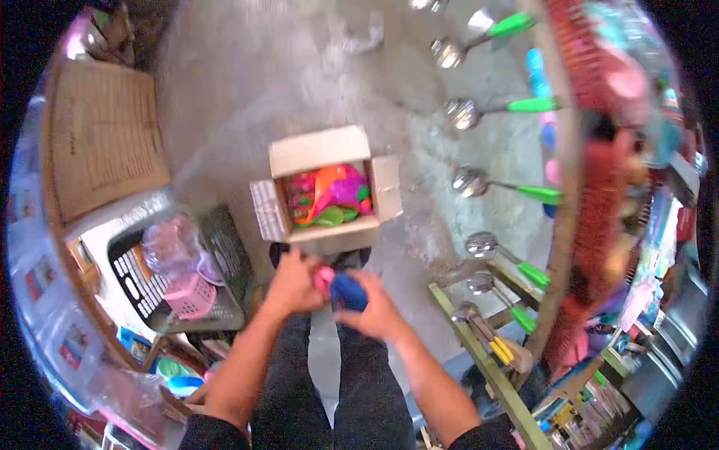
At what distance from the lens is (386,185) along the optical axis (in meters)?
0.729

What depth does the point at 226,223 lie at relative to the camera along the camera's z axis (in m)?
0.692

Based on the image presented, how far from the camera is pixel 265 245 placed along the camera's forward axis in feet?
2.478

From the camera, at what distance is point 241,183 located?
719 millimetres

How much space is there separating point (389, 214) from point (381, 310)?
0.434 meters

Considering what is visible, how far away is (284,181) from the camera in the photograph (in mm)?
748

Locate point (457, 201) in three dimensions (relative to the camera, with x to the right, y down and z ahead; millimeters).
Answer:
(404, -111, 905)

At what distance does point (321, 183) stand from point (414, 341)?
0.556 m

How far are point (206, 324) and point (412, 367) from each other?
2.549 feet

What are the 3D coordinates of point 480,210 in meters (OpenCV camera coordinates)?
(0.531, -0.076, 0.931)

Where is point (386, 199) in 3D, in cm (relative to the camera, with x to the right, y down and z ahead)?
(8.0, -9.1, 73.2)

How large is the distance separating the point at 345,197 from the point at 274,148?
278mm

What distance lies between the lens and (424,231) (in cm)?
94.6

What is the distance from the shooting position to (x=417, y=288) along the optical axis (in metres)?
1.023

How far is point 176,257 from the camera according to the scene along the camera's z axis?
1.967ft

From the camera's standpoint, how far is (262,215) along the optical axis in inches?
27.54
